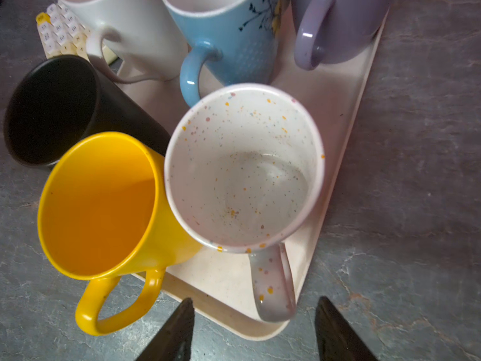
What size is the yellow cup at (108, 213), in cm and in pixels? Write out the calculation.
Real span ≈ 12.7 cm
Endpoints: (76, 144), (151, 307)
Span in the image = √((151 − 76)² + (307 − 144)²) = 179 px
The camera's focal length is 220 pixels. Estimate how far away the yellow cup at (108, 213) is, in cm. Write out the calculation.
Depth = focal length × real span / span in the image = 220 × 12.7 / 179 = 15.6 cm
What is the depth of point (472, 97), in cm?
19.3
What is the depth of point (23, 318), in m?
0.234
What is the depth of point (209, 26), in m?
0.138
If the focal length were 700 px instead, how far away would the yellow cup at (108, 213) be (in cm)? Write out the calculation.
Depth = focal length × real span / span in the image = 700 × 12.7 / 179 = 49.7 cm
